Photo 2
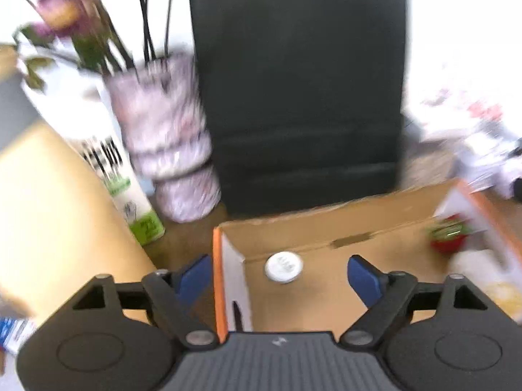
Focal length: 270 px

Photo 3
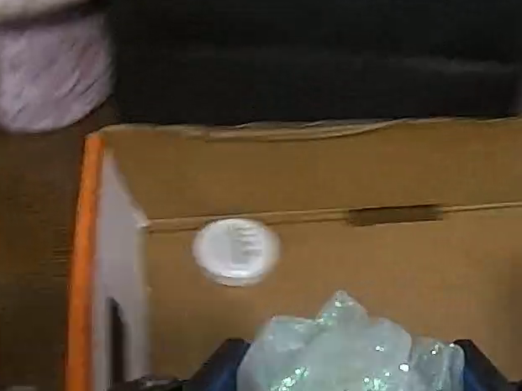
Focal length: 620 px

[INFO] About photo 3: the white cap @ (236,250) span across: 4.5 cm.
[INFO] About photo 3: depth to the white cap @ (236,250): 31.2 cm.
